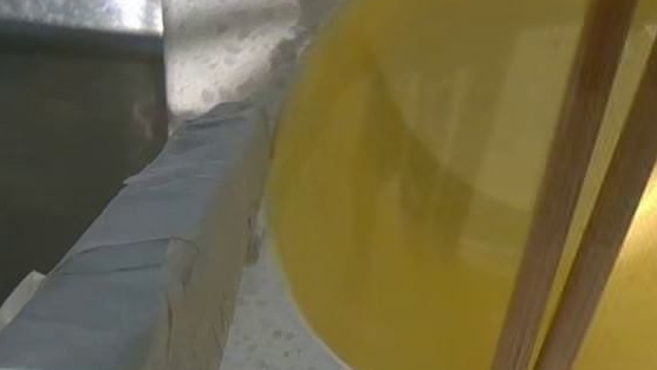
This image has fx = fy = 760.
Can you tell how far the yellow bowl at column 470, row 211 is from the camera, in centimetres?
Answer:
18.4 centimetres.
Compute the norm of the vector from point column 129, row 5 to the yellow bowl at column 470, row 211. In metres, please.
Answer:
They're about 0.266 metres apart.
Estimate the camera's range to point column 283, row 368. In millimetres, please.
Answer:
229 millimetres, roughly.
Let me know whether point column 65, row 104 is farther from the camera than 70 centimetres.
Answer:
No.
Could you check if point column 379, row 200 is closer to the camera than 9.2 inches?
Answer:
Yes.
